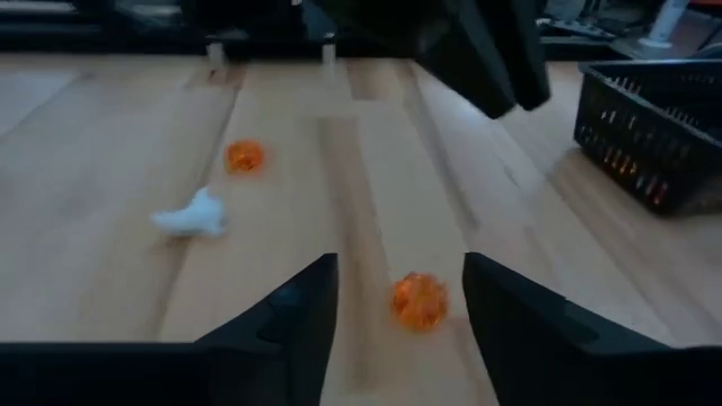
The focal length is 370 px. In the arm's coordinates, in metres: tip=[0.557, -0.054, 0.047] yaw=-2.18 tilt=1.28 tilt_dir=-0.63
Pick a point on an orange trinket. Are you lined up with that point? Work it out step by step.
Orange trinket: pixel (419, 300)
Going straight down, the gripper lands at: (384, 355)
Gap right in the image ≈ 0.014 m
Gap up in the image ≈ 0.021 m
Image right, in the arm's axes = (cos(yaw), sin(yaw)) = (cos(-2.18), sin(-2.18)) = (-0.572, -0.820)
Image up, in the arm's axes = (-sin(yaw), cos(yaw)) = (0.820, -0.572)
Move = gap right × image right + gap up × image up = 0.014 × (-0.572, -0.820) + 0.021 × (0.820, -0.572) = (0.009, -0.023) m
New position = tip + move = (0.557, -0.054) + (0.009, -0.023) = (0.566, -0.077) m
Length of the move = √(0.009² + (-0.023)²) = 0.025 m
Lined up (within 0.02 m)? 0.025 ≥ 0.02, so no
